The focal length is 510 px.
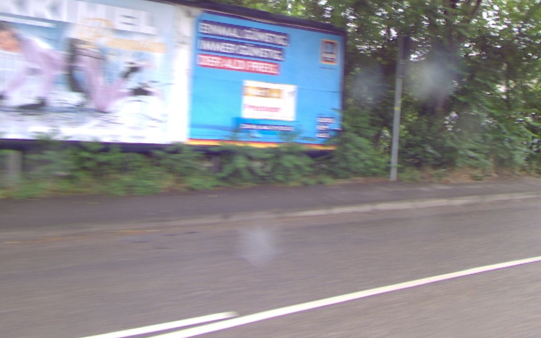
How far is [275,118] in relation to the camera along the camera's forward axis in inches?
417

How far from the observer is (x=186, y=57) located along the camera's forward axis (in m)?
9.44

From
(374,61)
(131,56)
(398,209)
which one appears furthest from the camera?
(374,61)

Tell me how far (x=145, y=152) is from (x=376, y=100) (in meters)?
6.54

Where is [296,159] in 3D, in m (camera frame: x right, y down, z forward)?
(0.53, -0.20, 10.43)

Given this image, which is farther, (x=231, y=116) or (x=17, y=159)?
(x=231, y=116)

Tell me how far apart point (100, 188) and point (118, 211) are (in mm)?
725

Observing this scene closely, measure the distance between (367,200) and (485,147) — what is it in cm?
564

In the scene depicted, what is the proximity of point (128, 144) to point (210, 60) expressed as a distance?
2188mm

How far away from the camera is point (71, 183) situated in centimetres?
858

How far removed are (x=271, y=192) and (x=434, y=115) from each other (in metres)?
5.37

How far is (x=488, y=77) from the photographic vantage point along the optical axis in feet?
40.8

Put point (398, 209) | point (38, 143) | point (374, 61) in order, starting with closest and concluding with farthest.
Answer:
point (38, 143) → point (398, 209) → point (374, 61)

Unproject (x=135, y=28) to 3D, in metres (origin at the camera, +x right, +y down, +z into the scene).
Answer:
(-2.42, -2.43, 8.92)

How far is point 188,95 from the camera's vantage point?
31.3 feet

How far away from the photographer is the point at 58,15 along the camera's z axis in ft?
27.0

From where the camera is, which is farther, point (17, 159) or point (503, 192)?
point (503, 192)

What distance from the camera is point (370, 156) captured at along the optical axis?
11586mm

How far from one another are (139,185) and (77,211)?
1495mm

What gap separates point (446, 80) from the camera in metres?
12.5

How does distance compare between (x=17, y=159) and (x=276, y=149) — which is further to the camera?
(x=276, y=149)

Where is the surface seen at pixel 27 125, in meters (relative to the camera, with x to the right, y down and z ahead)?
(-3.96, -0.69, 8.21)

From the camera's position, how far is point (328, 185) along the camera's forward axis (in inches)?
417
